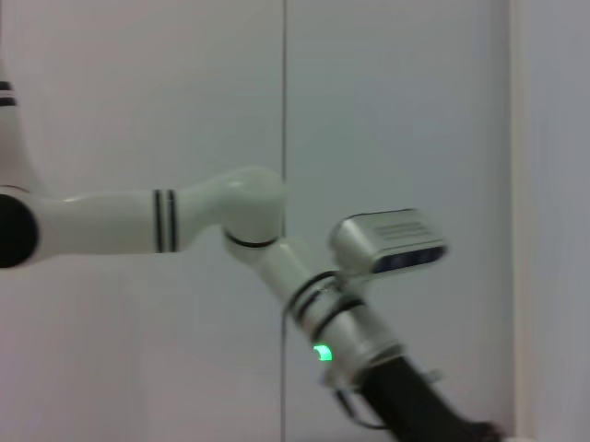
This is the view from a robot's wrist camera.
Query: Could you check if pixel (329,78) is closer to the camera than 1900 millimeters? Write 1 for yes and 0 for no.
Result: 1
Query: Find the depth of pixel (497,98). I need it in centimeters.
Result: 81.4 centimeters
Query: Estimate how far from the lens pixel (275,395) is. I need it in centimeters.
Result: 73.9 centimeters
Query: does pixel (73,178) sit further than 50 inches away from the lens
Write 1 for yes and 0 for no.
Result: 0
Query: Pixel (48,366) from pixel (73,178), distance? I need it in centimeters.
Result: 23.4 centimeters
